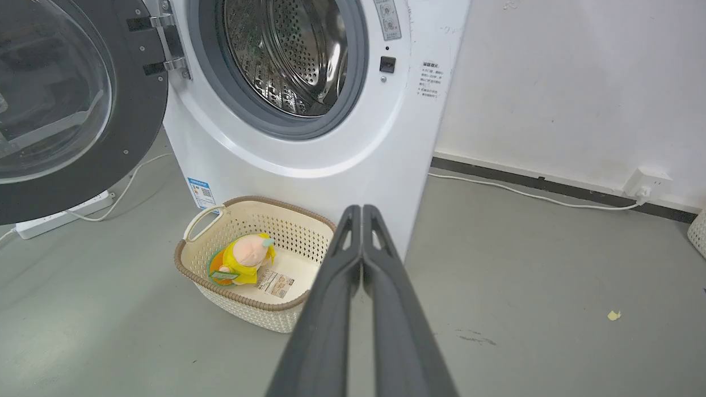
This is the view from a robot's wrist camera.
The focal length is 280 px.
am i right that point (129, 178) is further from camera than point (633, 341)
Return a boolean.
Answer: true
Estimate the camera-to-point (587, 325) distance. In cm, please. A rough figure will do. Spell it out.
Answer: sixty-one centimetres
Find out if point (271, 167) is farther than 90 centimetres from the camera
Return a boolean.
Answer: false
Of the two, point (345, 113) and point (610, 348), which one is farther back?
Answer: point (610, 348)
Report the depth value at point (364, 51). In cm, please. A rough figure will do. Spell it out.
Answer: forty-two centimetres
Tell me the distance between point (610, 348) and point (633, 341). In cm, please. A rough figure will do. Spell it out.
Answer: seven centimetres
